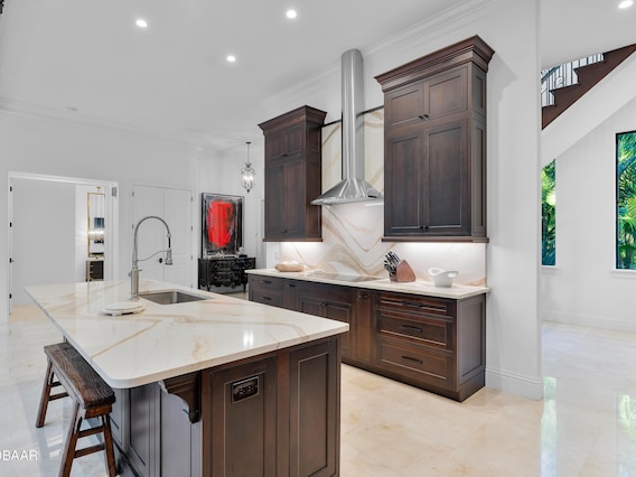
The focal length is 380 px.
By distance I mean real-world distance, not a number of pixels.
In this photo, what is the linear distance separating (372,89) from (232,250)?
18.7ft

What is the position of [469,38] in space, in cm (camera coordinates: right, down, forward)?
(120, -159, 304)

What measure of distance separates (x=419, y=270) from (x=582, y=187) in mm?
3376

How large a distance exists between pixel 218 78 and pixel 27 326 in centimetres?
443

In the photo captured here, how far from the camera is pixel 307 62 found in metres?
4.42

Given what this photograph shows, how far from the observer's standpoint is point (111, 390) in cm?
192

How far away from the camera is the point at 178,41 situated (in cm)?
388

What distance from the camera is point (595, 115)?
16.3ft

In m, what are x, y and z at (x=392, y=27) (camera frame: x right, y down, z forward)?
(0.73, -2.08, 3.73)

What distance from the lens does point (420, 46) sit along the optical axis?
382 centimetres

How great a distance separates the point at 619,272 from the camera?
5.17 m

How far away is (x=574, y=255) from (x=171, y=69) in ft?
19.8

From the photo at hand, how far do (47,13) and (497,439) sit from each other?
498cm

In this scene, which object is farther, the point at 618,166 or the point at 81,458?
the point at 618,166

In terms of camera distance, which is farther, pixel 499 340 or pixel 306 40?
pixel 306 40

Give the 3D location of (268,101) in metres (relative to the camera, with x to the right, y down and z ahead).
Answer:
(-0.75, -2.04, 5.58)

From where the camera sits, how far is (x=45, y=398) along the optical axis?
2.56 m

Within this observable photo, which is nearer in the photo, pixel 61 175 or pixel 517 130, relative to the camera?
pixel 517 130

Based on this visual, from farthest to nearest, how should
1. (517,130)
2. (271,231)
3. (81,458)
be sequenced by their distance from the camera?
(271,231) > (517,130) > (81,458)

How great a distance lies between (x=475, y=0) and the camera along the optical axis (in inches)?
130

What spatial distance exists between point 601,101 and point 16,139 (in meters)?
8.14

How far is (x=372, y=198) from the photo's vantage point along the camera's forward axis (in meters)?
3.89

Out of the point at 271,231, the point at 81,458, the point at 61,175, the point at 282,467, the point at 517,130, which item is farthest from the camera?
the point at 61,175
